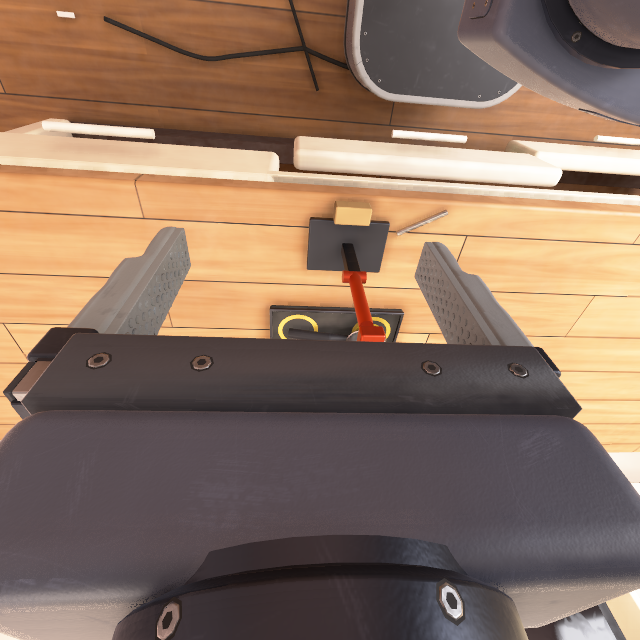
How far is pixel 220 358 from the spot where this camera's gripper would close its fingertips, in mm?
98

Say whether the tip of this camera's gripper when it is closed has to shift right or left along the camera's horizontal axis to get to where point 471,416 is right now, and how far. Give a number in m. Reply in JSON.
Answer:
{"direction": "right", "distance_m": 0.036}

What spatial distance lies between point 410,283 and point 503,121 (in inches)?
34.79

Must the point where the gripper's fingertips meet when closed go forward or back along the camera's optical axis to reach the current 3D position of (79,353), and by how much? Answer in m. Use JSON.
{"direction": "back", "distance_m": 0.091}

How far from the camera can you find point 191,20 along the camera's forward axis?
93.7 cm

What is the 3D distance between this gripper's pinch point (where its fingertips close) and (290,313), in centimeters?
53.4

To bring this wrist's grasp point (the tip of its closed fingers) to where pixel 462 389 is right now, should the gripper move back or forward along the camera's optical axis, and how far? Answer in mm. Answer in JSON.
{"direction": "back", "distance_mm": 89}

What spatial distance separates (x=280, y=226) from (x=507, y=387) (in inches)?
21.62

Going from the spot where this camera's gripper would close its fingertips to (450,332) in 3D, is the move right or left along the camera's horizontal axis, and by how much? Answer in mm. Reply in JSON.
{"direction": "right", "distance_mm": 57}

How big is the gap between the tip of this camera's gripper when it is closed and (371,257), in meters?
0.473

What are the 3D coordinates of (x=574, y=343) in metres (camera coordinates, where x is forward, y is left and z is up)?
(0.809, -0.617, -0.057)

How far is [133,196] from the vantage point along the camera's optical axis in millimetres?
536

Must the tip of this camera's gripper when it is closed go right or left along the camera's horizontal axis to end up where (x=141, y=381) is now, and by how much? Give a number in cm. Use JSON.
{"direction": "left", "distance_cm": 2.9}

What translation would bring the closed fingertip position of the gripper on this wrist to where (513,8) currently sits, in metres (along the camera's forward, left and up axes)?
(0.062, -0.135, 0.176)

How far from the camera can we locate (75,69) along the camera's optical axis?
39.01 inches

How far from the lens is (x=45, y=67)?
0.984 m

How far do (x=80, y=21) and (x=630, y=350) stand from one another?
1.705 m

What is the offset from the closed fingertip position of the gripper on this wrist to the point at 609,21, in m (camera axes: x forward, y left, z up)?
(0.026, -0.168, 0.135)

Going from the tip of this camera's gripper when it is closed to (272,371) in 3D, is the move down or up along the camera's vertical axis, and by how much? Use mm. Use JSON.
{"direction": "down", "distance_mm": 43}

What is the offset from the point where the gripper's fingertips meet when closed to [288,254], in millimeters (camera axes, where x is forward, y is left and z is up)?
(455, 52, 89)
